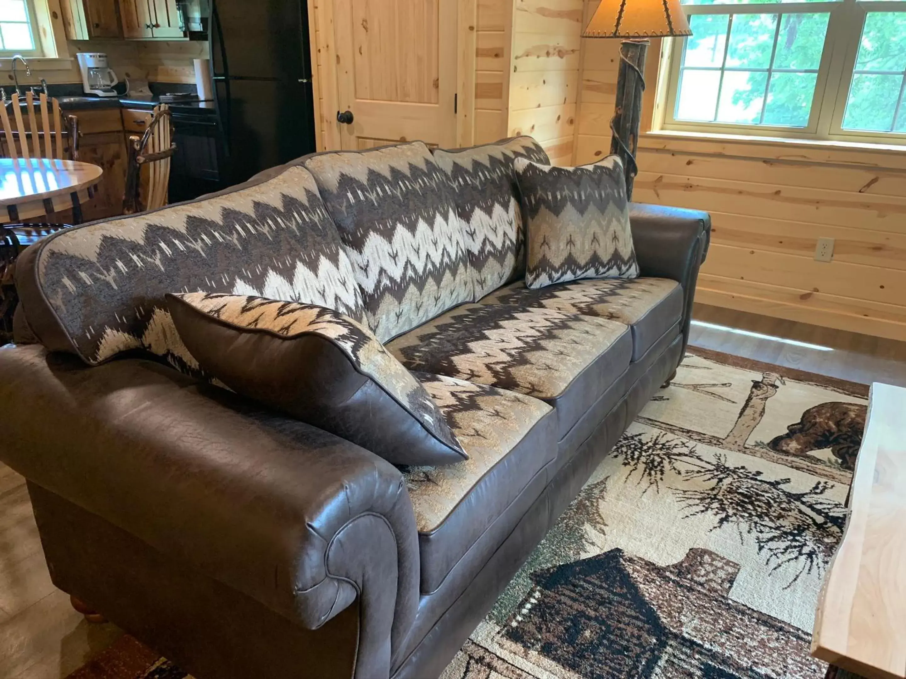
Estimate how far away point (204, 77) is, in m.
4.289
